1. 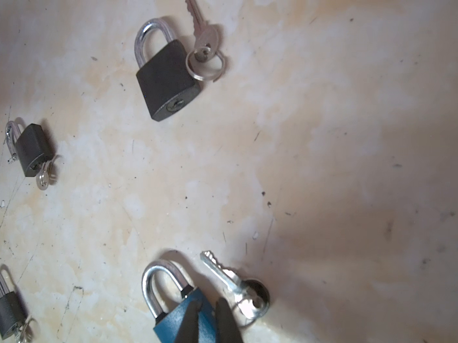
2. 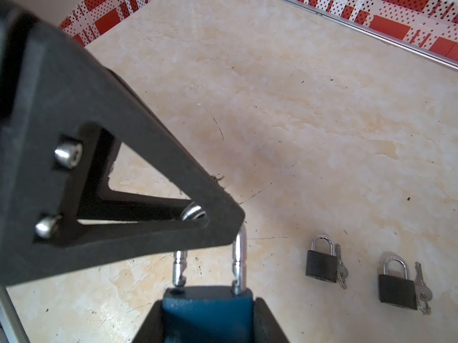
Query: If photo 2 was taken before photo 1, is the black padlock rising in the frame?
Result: yes
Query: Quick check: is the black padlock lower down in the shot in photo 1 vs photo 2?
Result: no
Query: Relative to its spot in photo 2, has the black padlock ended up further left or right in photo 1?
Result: left
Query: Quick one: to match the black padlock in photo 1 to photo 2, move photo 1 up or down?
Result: down
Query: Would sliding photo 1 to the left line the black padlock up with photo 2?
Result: no
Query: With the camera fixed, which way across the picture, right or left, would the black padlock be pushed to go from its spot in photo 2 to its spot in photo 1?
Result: left
